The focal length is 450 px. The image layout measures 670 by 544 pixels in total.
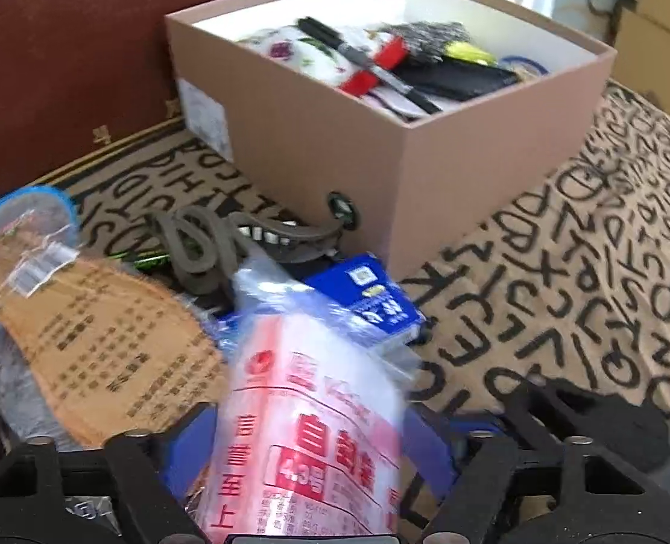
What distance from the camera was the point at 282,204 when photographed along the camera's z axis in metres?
0.32

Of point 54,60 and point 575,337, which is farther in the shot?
point 54,60

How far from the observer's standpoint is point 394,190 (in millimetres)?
212

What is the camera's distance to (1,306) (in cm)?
18.6

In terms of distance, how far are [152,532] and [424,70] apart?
0.36 m

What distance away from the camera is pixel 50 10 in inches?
10.13

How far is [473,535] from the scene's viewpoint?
2.34 inches

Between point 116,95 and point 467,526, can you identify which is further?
point 116,95

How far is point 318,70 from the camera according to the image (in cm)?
29.4

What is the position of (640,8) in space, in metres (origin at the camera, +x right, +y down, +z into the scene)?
(0.816, -0.719, 0.835)

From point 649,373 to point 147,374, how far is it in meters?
0.28

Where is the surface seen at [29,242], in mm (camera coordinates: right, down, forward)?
(-177, -21, 219)

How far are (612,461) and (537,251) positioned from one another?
245 millimetres

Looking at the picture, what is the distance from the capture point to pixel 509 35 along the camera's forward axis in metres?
0.39

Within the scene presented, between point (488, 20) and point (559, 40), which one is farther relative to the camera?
point (488, 20)

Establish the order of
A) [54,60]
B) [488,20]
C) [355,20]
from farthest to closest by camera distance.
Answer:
[355,20], [488,20], [54,60]

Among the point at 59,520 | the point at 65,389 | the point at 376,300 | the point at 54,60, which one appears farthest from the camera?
the point at 54,60

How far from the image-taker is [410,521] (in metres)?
0.18

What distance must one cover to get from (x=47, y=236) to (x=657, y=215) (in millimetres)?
483

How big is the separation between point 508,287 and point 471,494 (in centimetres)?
22.4

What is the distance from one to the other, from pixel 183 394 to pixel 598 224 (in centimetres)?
32.3

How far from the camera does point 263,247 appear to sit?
9.76 inches

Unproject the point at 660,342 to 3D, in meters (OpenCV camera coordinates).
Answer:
(0.220, 0.042, 0.242)
